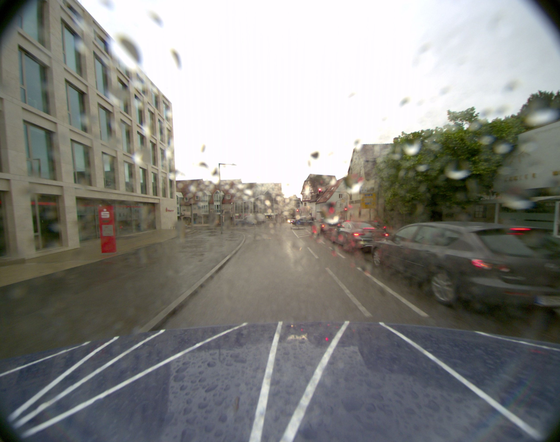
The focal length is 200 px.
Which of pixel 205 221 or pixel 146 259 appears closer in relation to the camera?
pixel 146 259

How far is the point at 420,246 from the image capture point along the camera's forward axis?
4.36 metres

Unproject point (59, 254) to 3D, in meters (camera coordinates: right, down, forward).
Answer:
(-13.10, 1.88, 11.61)

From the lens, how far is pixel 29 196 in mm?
10204

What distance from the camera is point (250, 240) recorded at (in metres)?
16.0

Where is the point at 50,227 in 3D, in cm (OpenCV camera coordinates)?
(-1363, 26, 1162)

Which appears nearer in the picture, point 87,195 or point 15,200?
point 15,200

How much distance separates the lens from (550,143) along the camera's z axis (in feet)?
40.1

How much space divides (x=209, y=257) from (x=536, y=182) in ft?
68.5

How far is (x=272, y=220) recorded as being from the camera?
2217 inches

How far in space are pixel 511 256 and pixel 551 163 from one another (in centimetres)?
1634

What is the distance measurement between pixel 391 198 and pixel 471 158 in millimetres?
5759

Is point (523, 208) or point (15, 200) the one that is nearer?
point (15, 200)

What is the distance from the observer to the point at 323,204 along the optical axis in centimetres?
5719

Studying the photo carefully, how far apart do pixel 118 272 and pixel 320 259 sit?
6991 millimetres

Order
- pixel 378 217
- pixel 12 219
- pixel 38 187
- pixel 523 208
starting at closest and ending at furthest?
pixel 12 219 < pixel 38 187 < pixel 523 208 < pixel 378 217

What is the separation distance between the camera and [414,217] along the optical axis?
17198mm

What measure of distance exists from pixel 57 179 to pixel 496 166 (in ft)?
97.3

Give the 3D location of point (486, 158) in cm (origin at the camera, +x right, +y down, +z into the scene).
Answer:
(1438, -458, 1381)

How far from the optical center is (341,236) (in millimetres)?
10084

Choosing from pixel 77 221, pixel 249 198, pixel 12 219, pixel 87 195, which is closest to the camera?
pixel 12 219

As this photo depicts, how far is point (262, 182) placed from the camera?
5683cm

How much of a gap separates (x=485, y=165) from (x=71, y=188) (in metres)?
27.9
